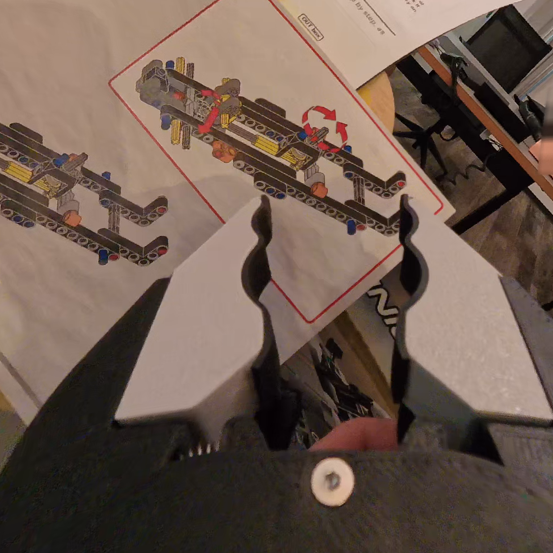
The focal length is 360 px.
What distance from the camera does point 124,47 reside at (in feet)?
0.541

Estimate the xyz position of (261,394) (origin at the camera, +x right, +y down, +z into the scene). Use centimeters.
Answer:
(-0.2, 2.3, 7.8)

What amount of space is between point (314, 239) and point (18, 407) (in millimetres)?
134

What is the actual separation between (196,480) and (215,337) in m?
0.029

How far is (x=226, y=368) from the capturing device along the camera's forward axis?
7.4cm

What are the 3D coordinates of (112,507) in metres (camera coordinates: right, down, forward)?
(-0.020, 0.029, 0.055)

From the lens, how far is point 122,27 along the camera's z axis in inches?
6.49

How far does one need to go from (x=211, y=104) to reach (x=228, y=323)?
120 mm

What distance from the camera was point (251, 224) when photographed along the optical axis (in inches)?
4.46

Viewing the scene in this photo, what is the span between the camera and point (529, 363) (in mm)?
65

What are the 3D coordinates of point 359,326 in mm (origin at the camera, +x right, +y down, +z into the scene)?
(56, 30, 231)

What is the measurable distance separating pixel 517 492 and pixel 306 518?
0.028m

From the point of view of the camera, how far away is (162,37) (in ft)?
0.535

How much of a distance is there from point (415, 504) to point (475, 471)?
0.010 meters

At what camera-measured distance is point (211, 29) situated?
6.32 inches

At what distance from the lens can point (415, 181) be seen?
152 millimetres

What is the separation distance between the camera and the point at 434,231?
0.102m
